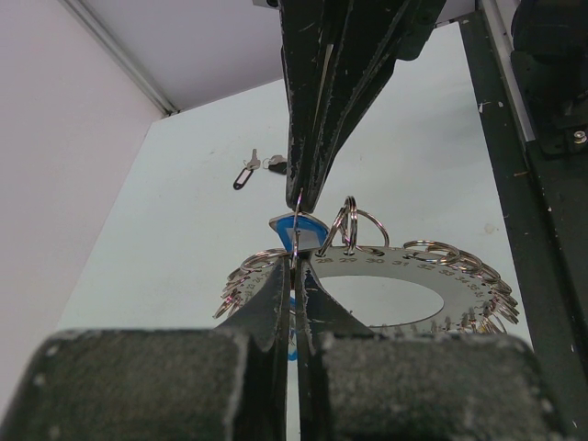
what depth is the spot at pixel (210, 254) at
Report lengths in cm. I'd say 55 cm.
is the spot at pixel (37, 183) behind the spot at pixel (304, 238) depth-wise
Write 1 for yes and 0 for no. 1
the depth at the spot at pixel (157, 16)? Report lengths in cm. 75 cm or so.
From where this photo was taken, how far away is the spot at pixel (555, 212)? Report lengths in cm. About 37 cm.
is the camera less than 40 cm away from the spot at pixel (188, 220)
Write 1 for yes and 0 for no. 0
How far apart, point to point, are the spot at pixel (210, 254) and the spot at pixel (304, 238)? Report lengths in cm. I'd say 42 cm.
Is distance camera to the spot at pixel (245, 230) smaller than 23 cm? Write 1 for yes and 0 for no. 0
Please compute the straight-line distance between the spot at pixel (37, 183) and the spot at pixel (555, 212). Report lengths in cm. About 77 cm.
